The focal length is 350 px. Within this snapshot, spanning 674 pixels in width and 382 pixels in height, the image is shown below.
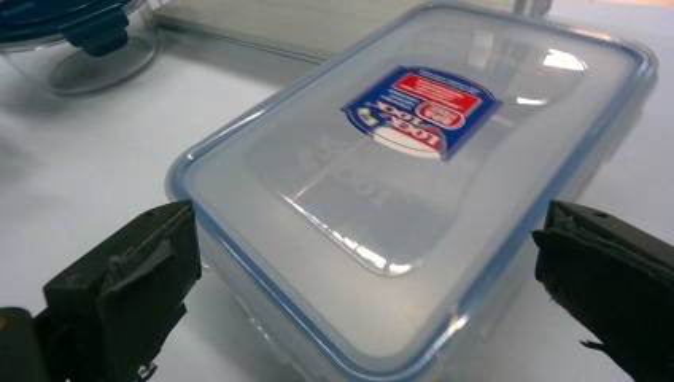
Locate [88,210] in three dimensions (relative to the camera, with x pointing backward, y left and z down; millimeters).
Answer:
(-227, 164, 13)

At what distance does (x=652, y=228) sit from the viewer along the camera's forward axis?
0.174 meters

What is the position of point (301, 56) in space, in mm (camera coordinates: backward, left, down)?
(-313, 32, -122)

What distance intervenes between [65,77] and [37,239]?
210 mm

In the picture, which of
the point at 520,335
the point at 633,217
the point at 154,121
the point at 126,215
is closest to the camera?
the point at 520,335

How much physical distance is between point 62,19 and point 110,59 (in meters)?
0.090

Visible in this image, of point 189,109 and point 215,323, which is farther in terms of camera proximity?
point 189,109

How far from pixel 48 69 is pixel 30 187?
0.187m

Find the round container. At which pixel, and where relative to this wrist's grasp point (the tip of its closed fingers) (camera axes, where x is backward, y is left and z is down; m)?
(72, 32), offset (-0.162, 0.220, -0.133)

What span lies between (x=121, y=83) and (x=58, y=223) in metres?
0.164

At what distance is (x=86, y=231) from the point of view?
0.215 m

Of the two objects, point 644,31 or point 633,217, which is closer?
point 633,217

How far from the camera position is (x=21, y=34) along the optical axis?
265 millimetres

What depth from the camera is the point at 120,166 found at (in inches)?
9.90

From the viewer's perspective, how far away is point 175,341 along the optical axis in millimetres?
166

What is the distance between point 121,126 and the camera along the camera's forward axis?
28.3 cm

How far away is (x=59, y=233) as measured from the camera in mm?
217

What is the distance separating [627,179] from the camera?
194 millimetres
